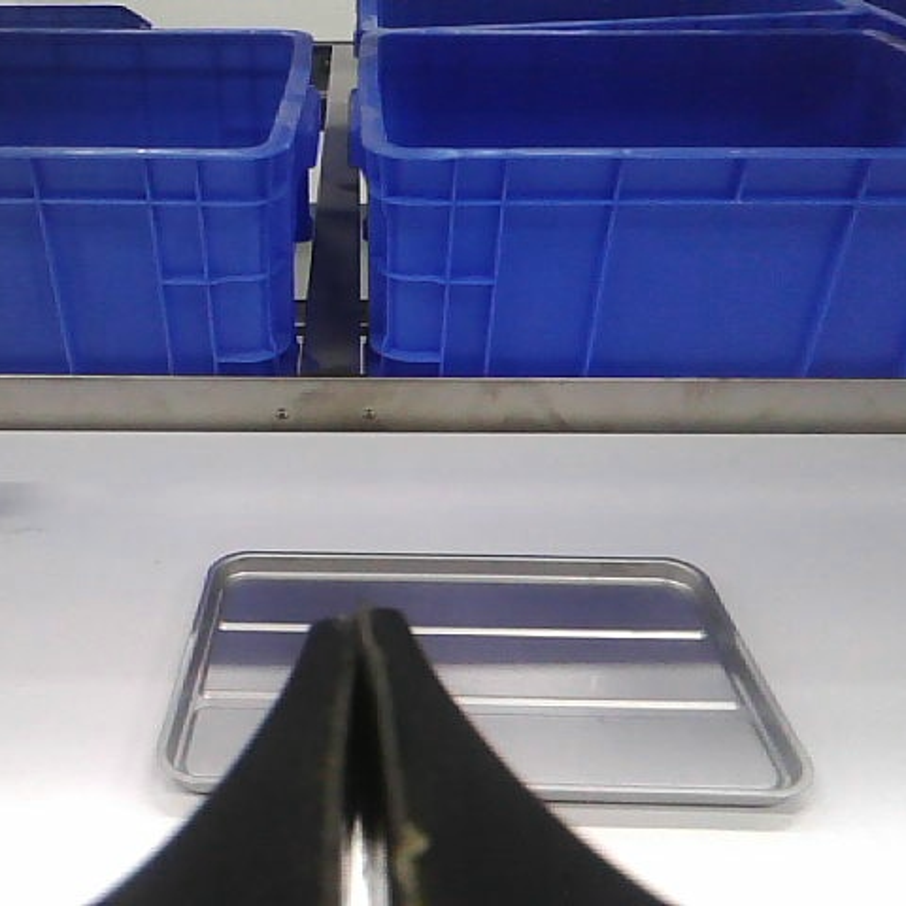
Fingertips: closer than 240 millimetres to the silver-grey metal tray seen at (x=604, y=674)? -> No
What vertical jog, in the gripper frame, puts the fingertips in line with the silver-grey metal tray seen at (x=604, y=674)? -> 160 millimetres down
